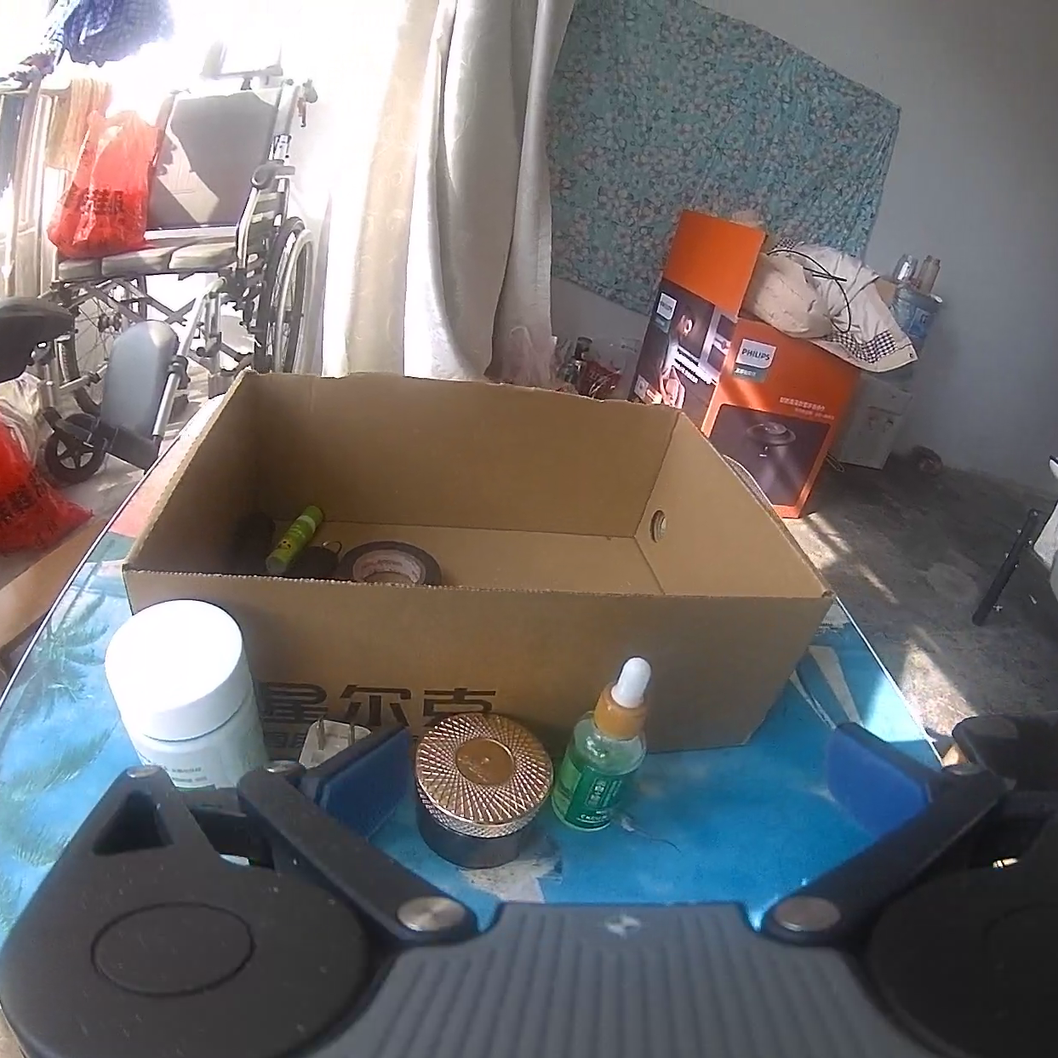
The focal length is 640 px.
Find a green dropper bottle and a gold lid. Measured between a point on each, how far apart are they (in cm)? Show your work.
Green dropper bottle: pixel (607, 750), depth ≈ 26.7 cm
Gold lid: pixel (483, 784), depth ≈ 24.9 cm
Offset in the image plane ≈ 5.2 cm
Depth offset = 26.7 − 24.9 = 1.8 cm
Straight-line distance = √(offset in the image plane² + depth offset²) = √(5.2² + 1.8²) = 5.5 cm
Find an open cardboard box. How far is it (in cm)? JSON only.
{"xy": [530, 673], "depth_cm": 27.7}
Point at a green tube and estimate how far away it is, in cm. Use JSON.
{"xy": [296, 539], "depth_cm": 38.8}
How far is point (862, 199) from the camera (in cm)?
201.1
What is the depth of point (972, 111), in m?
1.821
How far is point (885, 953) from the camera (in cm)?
5.2
